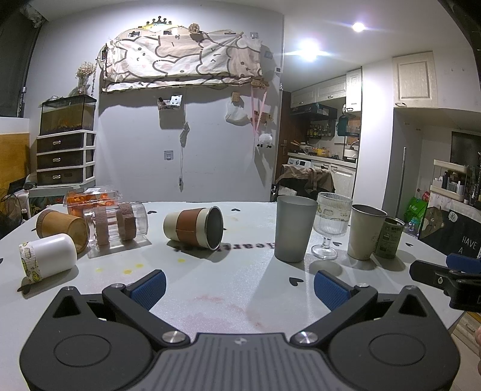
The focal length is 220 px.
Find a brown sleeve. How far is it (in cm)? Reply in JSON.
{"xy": [191, 231], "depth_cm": 39.9}
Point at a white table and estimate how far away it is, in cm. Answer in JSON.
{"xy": [228, 289], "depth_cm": 31.4}
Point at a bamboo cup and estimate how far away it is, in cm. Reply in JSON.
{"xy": [62, 229], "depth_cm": 31.1}
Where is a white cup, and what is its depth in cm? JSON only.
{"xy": [50, 259], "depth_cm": 24.5}
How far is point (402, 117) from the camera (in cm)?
143.4
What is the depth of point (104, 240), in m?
0.374
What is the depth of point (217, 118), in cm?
122.7
